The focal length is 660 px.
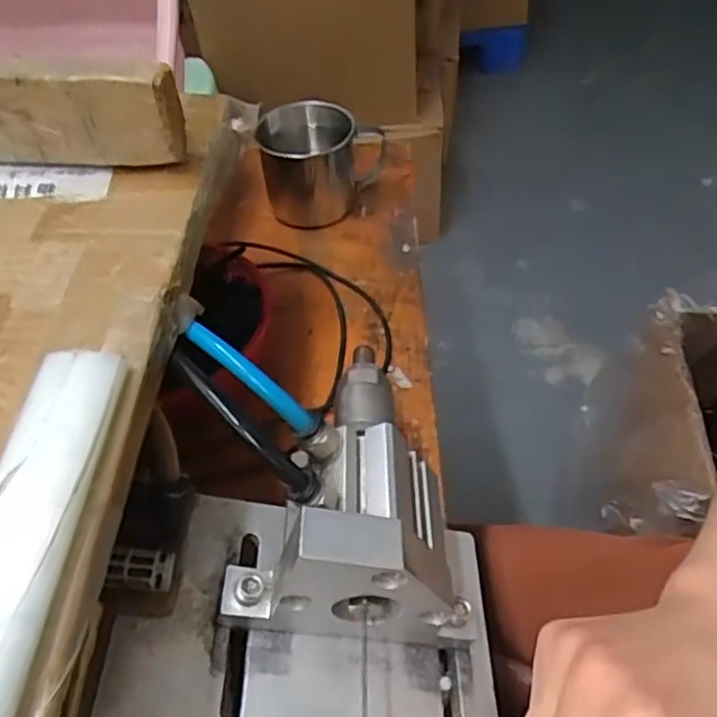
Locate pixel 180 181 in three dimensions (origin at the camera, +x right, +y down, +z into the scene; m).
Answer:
(-0.083, -0.082, 0.307)

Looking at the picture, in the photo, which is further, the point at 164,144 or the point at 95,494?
the point at 164,144

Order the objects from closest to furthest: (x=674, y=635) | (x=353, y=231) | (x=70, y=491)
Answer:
(x=70, y=491) < (x=674, y=635) < (x=353, y=231)

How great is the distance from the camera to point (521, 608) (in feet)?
1.540

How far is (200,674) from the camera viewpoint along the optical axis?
25.2cm

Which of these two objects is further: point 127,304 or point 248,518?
point 248,518

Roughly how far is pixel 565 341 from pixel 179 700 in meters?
1.292

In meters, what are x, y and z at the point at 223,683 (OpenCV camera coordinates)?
(-0.052, 0.124, 0.252)

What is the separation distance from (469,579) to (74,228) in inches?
9.28

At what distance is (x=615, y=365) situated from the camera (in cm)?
81.3

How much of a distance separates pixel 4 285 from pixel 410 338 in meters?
0.245

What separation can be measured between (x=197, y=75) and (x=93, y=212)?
116.9cm

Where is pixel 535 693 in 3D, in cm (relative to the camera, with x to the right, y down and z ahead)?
(6.1, 11.6, 22.9)

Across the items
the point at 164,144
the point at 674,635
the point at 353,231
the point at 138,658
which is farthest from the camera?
the point at 353,231

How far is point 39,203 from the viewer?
29.6cm

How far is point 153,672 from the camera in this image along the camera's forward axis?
0.817ft

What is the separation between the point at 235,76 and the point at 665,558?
1.413 m

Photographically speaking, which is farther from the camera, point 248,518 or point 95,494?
point 248,518

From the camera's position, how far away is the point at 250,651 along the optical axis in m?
0.262

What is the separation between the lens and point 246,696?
251mm

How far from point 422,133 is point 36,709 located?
1444 mm

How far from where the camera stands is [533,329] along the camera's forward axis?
1.430m

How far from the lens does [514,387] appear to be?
1442mm
